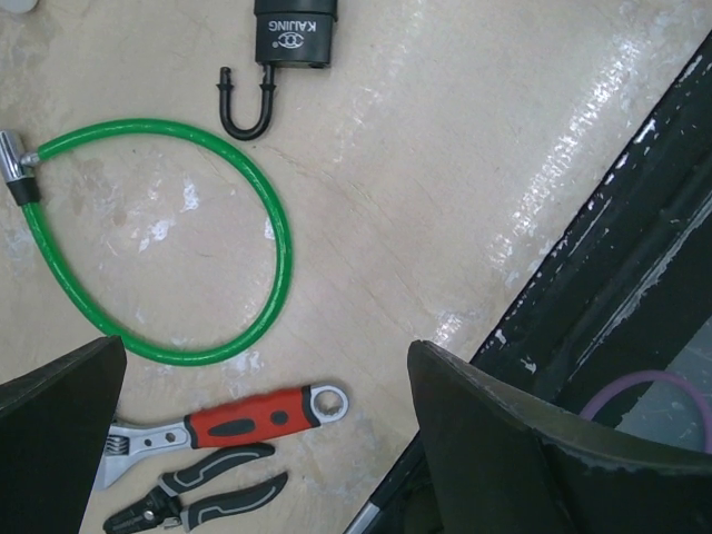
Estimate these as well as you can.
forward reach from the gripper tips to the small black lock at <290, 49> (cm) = 24.4
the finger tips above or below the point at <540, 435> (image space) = above
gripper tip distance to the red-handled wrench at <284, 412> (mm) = 239
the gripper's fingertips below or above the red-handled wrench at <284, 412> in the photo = above
